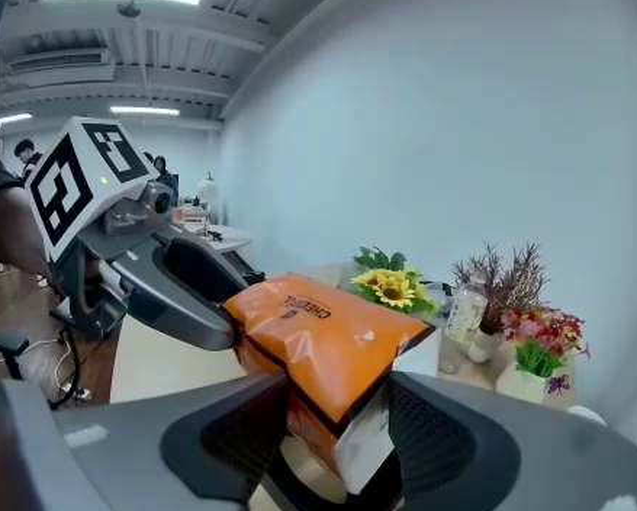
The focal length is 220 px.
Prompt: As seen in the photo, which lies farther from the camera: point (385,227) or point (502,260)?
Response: point (385,227)

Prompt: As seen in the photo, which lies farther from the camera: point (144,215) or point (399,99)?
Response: point (399,99)

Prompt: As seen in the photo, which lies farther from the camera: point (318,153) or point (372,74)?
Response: point (318,153)

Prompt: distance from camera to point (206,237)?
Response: 126.2 centimetres

